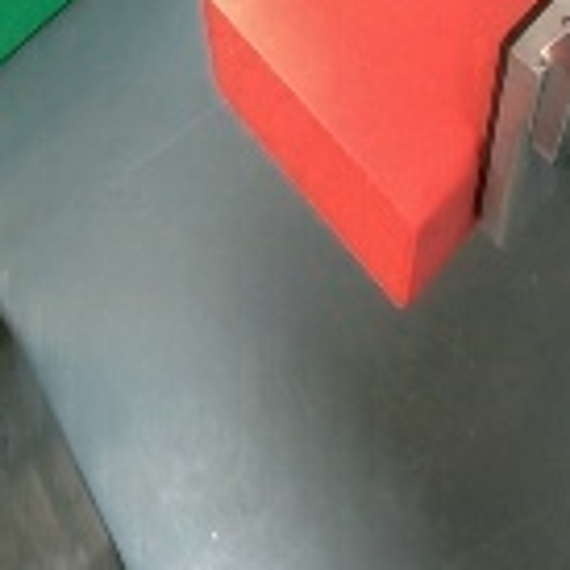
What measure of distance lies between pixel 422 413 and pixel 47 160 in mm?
172

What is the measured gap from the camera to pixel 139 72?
29.8 cm

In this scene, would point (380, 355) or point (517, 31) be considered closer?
point (517, 31)

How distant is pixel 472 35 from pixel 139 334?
0.151m

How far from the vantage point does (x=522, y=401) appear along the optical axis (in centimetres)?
21.7

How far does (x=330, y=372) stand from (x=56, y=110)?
15.4 cm

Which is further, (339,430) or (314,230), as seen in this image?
(314,230)

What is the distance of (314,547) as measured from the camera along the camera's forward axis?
0.671 ft

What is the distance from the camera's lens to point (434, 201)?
0.117m

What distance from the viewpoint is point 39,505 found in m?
0.211

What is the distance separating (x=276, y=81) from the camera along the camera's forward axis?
5.27 inches

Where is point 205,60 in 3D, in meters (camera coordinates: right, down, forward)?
(-0.036, -0.078, 0.298)

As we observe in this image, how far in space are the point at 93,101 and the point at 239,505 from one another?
0.155m

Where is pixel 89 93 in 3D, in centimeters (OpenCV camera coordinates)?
(-8.6, -6.4, 29.4)

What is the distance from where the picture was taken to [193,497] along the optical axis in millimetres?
215

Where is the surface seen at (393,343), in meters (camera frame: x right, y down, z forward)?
(0.039, 0.015, 0.230)

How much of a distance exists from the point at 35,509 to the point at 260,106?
4.87 inches

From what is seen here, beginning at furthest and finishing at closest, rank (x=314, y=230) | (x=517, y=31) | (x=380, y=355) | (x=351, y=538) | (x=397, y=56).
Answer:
(x=314, y=230), (x=380, y=355), (x=351, y=538), (x=397, y=56), (x=517, y=31)

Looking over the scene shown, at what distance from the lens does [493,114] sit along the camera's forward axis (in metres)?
0.116

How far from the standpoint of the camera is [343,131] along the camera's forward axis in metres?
0.125

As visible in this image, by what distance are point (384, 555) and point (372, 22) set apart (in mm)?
123

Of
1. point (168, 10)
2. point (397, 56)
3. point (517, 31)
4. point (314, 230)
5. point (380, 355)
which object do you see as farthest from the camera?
point (168, 10)

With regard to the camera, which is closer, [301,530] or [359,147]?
[359,147]
